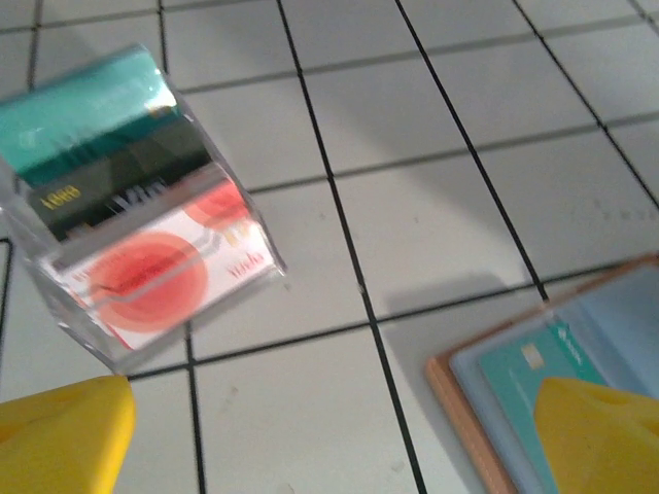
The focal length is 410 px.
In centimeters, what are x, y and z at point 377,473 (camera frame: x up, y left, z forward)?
(-10.6, -2.4, 19.1)

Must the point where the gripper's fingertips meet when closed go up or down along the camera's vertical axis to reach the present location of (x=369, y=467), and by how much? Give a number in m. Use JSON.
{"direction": "down", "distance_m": 0.070}

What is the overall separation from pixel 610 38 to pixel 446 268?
0.853 ft

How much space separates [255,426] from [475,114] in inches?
9.83

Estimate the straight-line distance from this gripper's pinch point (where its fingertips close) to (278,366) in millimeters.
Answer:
125

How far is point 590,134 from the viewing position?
0.284m

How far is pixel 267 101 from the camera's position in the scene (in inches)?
11.65

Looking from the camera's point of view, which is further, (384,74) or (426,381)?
(384,74)

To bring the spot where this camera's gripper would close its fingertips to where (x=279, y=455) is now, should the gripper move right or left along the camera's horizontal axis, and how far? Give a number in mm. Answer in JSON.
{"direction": "left", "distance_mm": 24}

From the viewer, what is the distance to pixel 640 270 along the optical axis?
237mm

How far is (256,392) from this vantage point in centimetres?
20.7

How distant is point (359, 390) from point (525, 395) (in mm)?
81

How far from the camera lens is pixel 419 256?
0.792 feet

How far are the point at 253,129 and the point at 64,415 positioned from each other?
0.789 ft

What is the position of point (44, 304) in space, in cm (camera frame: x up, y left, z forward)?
(-3.1, 15.9, 22.7)

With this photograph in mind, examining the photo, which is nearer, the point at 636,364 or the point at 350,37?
the point at 636,364

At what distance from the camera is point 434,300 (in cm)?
23.0

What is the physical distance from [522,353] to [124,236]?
202 mm

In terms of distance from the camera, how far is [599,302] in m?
0.227

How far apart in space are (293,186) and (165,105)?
88mm

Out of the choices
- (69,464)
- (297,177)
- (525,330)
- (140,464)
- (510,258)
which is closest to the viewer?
(69,464)

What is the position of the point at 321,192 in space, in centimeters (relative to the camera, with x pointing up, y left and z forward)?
(3.6, 0.4, 26.1)

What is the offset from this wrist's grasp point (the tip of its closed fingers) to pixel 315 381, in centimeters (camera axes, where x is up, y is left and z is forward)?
(-3.4, 0.8, 11.6)

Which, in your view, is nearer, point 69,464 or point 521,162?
point 69,464

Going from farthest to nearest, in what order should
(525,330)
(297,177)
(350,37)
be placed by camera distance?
(350,37)
(297,177)
(525,330)

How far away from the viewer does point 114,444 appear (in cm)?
8.7

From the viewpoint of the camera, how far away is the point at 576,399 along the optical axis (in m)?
0.080
